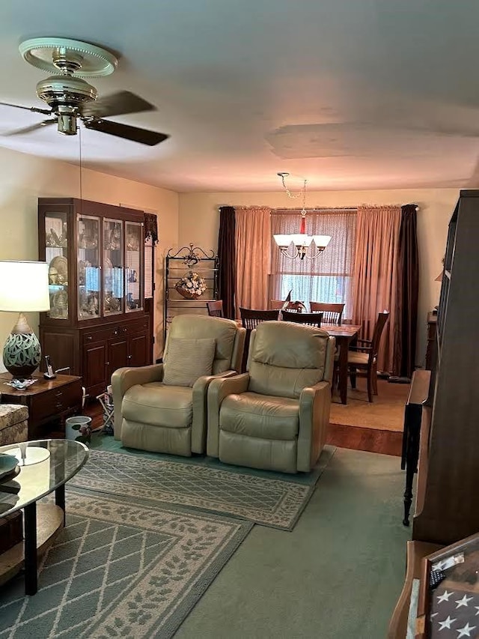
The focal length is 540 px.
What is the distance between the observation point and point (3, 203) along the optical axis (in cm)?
469

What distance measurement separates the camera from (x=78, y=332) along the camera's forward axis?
506cm

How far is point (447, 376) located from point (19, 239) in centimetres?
415

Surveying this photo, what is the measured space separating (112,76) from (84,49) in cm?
42

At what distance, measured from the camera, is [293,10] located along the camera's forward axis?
6.37 ft

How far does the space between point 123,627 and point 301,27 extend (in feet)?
8.11

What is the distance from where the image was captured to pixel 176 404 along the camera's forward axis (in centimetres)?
405

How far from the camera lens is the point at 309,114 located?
331 centimetres

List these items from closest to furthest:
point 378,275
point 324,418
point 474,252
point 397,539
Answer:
point 474,252, point 397,539, point 324,418, point 378,275

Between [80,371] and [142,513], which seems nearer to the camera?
[142,513]

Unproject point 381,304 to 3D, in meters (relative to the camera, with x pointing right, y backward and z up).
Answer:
(1.84, -7.01, 0.19)

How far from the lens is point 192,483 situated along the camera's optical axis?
11.9 ft

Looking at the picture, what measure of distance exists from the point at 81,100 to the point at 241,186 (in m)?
4.39

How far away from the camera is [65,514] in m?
3.04

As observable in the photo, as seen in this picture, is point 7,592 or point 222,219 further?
point 222,219

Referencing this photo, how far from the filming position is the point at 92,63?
249 centimetres

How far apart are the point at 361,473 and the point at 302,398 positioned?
2.47 ft

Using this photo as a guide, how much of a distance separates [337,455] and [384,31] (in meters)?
3.09

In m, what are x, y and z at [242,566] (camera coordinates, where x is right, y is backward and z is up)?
(0.01, -2.67, -1.22)

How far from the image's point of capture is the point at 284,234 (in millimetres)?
7434

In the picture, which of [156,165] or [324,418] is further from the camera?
[156,165]

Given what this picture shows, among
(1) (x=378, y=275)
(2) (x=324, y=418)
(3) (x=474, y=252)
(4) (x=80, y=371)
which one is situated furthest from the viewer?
(1) (x=378, y=275)

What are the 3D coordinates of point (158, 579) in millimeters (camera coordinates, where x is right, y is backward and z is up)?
(-379, -2529, -1212)
